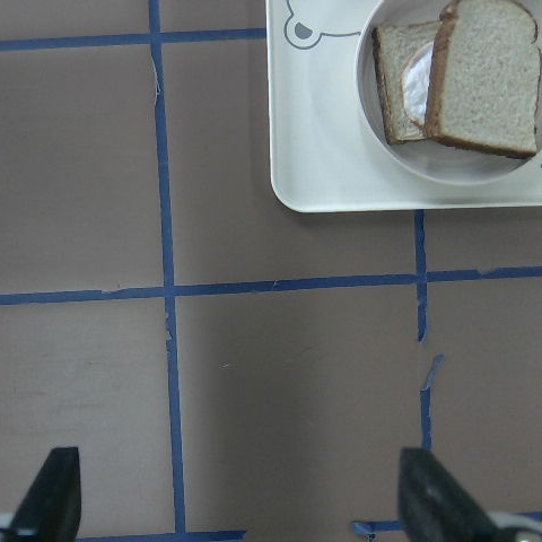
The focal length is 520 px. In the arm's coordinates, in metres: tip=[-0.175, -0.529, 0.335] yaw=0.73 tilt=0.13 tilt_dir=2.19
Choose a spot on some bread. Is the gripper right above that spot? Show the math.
Bread: at (487, 55)
Going straight down, the gripper lands at: (206, 339)
Error right in the image: about 0.242 m
Error up in the image: about 0.244 m
Image right, in the arm's axes = (cos(yaw), sin(yaw)) = (cos(0.73), sin(0.73)) = (0.745, 0.667)
Image up, in the arm's axes = (-sin(yaw), cos(yaw)) = (-0.667, 0.745)
Move = error right * image right + error up * image up = 0.242 * (0.745, 0.667) + 0.244 * (-0.667, 0.745) = (0.018, 0.343) m
Target = tip + move = (-0.175, -0.529) + (0.018, 0.343) = (-0.157, -0.186) m
Length of the move = sqrt(0.018^2 + 0.343^2) = 0.343 m
Lined up (within 0.02 m)? 0.343 >= 0.02, so no
